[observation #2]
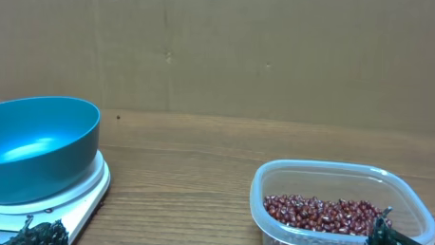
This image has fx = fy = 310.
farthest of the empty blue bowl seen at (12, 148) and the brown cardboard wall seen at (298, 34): The brown cardboard wall
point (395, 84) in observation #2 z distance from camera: 565 millimeters
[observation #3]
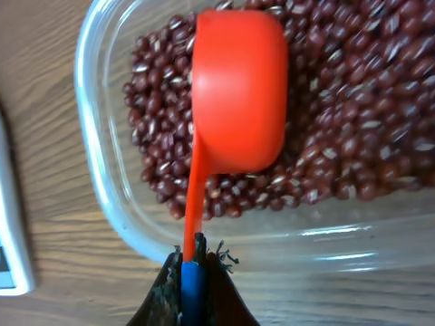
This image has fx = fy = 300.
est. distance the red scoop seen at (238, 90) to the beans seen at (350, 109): 50 millimeters
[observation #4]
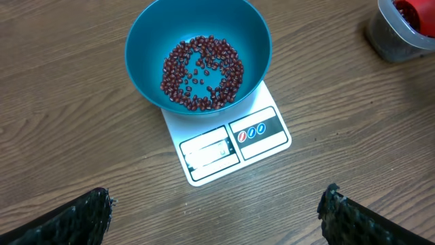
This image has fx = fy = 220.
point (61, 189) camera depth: 308 millimeters
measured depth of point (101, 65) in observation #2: 621 millimeters
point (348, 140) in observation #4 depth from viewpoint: 315 millimeters
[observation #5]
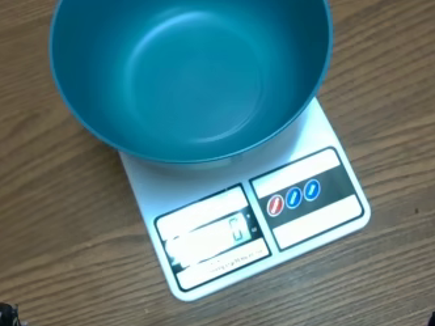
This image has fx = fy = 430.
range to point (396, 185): 318 millimeters
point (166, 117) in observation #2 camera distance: 616 millimeters
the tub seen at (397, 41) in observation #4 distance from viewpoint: 297 millimeters
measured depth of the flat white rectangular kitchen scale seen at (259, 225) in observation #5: 296 millimeters
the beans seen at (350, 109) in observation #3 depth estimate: 115 millimeters
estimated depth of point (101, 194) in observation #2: 370 millimeters
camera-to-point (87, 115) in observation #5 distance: 251 millimeters
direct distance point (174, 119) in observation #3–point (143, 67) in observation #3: 26 millimeters
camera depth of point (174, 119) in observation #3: 116 millimeters
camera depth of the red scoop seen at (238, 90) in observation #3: 92 millimeters
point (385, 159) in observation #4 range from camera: 306 millimeters
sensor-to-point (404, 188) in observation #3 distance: 104 millimeters
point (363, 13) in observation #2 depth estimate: 523 millimeters
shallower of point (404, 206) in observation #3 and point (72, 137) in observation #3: Point (404, 206) in observation #3
